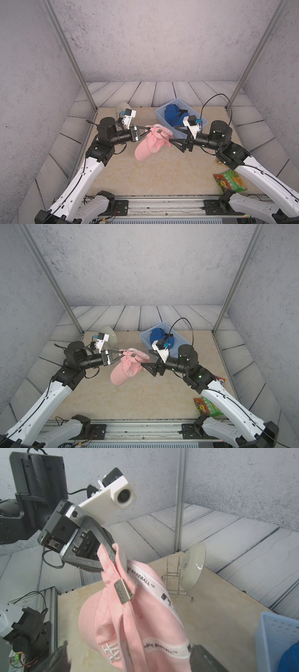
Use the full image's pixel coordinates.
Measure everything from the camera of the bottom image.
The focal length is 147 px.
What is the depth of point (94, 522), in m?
0.201
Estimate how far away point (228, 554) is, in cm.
60.5
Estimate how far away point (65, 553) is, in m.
0.199
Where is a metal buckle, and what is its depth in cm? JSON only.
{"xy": [123, 591], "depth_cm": 15.2}
